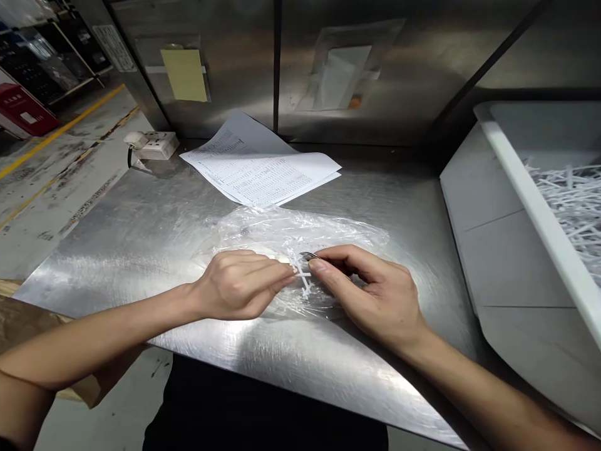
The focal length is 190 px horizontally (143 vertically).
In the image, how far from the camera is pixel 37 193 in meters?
1.043

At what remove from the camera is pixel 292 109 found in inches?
14.62

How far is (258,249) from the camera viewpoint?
0.301m

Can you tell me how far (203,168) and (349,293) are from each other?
0.385 m

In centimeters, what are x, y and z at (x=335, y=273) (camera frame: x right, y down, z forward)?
(3.1, 6.3, 21.7)

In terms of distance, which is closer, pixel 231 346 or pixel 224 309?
pixel 224 309

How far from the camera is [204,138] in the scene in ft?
1.412

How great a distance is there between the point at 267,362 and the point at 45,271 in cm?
39.8

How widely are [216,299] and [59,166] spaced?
2.518m

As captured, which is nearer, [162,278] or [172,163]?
[162,278]

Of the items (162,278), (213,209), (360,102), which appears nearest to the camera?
(162,278)

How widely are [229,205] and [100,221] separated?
0.865 ft

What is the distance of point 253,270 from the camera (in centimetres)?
19.3

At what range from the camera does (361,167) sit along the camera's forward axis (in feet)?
1.433

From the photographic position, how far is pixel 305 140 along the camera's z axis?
0.455m

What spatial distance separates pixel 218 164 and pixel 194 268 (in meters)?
0.284

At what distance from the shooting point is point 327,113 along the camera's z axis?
388mm

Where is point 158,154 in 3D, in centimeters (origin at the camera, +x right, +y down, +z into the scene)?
(-31.7, -21.8, 36.5)

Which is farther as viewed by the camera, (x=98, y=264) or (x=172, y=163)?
(x=172, y=163)

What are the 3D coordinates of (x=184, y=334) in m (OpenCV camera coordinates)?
(-0.146, 0.189, 0.221)

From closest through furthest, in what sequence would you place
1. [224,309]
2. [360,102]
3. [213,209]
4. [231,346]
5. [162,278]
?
[224,309] → [231,346] → [162,278] → [213,209] → [360,102]

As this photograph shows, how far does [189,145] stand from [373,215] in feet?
1.480

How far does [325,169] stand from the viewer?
412 mm
